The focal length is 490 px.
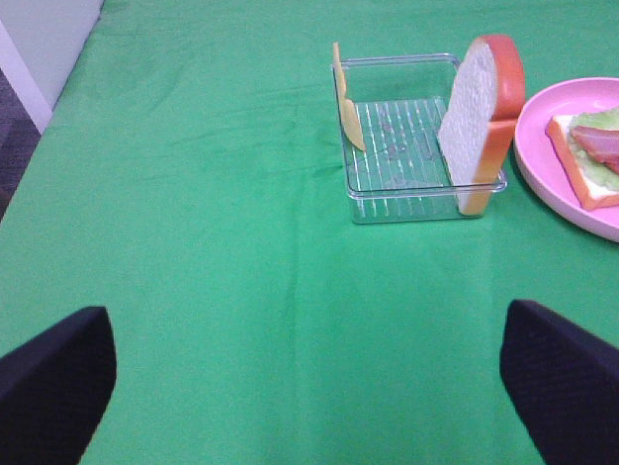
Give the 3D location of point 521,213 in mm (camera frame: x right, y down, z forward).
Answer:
(193, -18, 448)

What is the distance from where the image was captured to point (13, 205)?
1.553 ft

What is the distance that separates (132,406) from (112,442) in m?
0.03

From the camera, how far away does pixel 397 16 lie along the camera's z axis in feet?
2.15

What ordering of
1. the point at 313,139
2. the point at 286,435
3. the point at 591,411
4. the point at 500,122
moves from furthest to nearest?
the point at 313,139, the point at 500,122, the point at 286,435, the point at 591,411

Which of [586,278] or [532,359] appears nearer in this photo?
[532,359]

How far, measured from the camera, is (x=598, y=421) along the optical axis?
88mm

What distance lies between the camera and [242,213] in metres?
0.46

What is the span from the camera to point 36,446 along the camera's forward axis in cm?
9.0

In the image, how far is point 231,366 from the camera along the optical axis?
1.219 feet

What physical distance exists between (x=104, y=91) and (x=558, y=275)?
519mm

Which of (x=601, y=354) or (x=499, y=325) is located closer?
(x=601, y=354)

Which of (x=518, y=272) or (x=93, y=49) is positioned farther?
(x=93, y=49)

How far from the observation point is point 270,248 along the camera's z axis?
0.43m

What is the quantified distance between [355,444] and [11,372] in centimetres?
28.8

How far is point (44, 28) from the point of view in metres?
0.54

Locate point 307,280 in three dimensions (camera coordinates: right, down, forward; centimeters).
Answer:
(-0.2, 4.0, 41.3)

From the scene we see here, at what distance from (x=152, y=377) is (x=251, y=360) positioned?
0.07 meters

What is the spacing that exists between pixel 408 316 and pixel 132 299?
0.742 ft

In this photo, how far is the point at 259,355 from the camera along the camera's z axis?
37.6 cm

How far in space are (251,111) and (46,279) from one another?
268 mm

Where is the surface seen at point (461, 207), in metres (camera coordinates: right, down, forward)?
(0.135, -0.023, 0.434)

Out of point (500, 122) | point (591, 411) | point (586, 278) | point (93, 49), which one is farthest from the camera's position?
point (93, 49)
